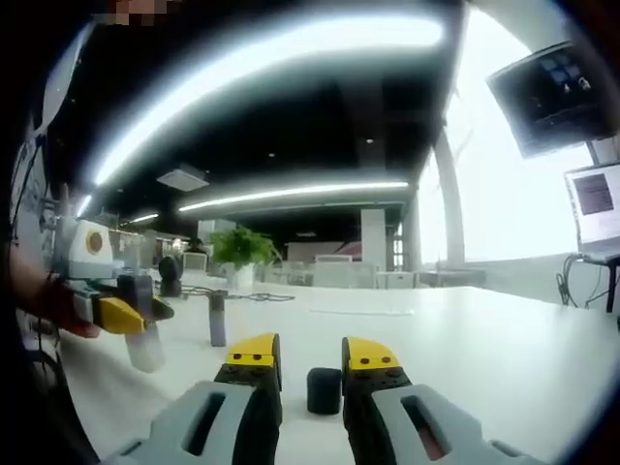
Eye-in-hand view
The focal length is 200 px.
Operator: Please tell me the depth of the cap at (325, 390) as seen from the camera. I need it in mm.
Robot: It's 133 millimeters away.
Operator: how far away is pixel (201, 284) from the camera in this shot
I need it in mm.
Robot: 876 millimeters.
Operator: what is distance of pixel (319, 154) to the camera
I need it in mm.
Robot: Approximately 2990 millimeters.
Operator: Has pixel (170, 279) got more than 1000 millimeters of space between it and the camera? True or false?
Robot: false
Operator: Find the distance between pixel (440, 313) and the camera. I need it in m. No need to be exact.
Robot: Its depth is about 0.44 meters.
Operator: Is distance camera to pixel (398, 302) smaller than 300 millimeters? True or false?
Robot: false
